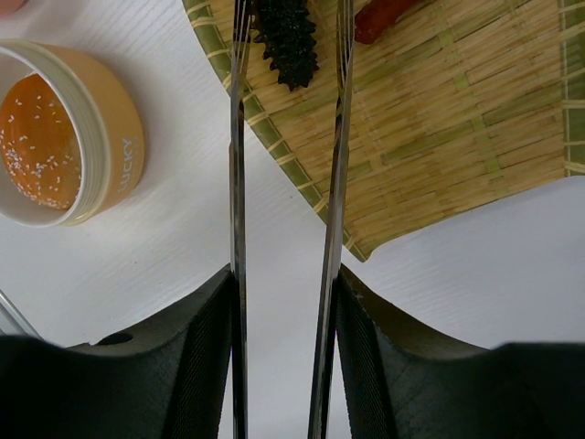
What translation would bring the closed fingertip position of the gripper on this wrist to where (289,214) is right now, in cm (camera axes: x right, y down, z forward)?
(0.2, -2.6, 9.4)

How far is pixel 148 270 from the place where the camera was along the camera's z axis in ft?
0.966

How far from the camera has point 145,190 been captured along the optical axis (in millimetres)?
267

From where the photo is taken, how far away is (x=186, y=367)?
0.078 m

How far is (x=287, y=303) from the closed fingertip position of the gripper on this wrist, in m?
0.126

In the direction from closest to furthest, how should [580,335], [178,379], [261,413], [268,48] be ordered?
1. [178,379]
2. [268,48]
3. [580,335]
4. [261,413]

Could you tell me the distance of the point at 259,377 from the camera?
0.303 metres

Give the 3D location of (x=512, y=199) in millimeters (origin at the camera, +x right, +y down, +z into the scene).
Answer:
(125, -13, 202)

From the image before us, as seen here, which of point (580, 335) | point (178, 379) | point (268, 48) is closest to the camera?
point (178, 379)

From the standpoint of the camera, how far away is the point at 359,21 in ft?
0.581

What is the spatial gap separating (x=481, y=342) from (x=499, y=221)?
0.086 m

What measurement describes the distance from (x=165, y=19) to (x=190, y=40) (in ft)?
0.065

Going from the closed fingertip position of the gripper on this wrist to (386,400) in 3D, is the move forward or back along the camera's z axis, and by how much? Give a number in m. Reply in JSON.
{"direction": "back", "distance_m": 0.080}

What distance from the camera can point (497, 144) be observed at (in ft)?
0.572

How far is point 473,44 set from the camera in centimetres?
17.0

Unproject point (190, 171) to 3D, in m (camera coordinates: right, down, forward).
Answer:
(-0.072, -0.036, 0.251)

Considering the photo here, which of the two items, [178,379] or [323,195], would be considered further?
[323,195]

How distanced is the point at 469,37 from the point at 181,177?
0.194 m

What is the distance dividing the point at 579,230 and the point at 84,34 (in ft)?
1.079

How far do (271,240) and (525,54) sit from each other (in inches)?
6.93

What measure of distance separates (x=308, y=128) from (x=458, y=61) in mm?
81

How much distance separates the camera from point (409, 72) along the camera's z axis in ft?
0.607

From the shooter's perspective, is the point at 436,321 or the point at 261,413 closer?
the point at 436,321

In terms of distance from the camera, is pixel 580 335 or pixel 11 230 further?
pixel 11 230

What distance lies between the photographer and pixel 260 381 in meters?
0.305

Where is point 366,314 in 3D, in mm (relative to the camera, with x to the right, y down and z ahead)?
(19, 24, 93)

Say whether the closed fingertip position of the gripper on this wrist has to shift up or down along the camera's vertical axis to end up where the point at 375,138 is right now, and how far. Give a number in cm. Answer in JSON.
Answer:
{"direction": "up", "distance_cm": 6.6}
